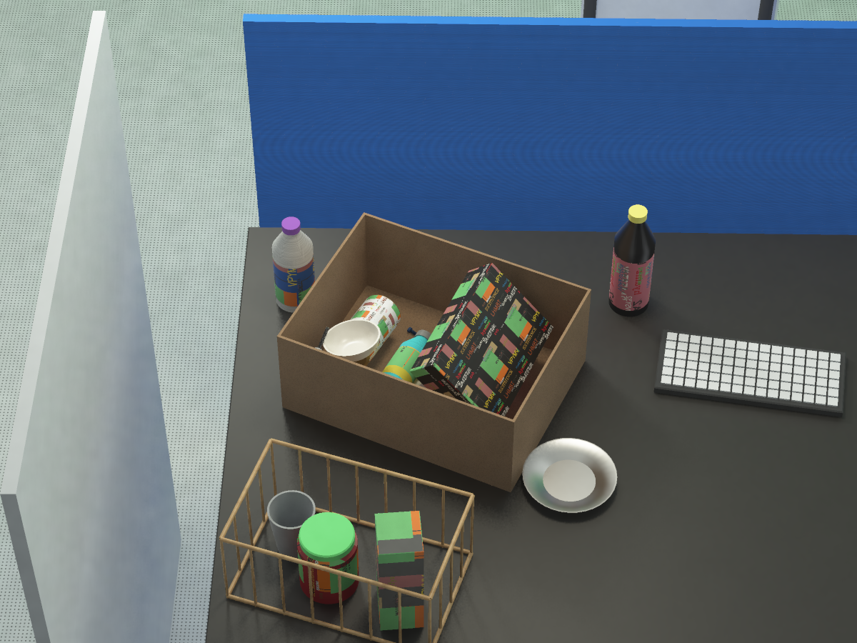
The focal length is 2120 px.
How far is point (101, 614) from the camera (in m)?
3.37
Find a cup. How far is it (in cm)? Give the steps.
Position in the image: (289, 519)
Edge pixels: (277, 545), (298, 490)
Span in the image = √((298 − 277)² + (545 − 490)²) = 59 px
Physical span ≈ 8.7 cm
Depth = focal length × physical span ÷ span in the image = 2120 × 8.7 ÷ 59 = 312.6 cm
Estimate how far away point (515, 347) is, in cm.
332.7
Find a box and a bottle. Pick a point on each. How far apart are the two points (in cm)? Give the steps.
Box: pixel (483, 343), depth ≈ 328.6 cm
Bottle: pixel (632, 265), depth ≈ 343.2 cm
Gap across the image ≈ 27.5 cm
Depth gap = 343.2 − 328.6 = 14.6 cm
Total distance = √(gap across the image² + depth gap²) = √(27.5² + 14.6²) = 31.1 cm
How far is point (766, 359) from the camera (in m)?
3.44
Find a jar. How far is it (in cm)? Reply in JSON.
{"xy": [329, 551], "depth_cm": 305.3}
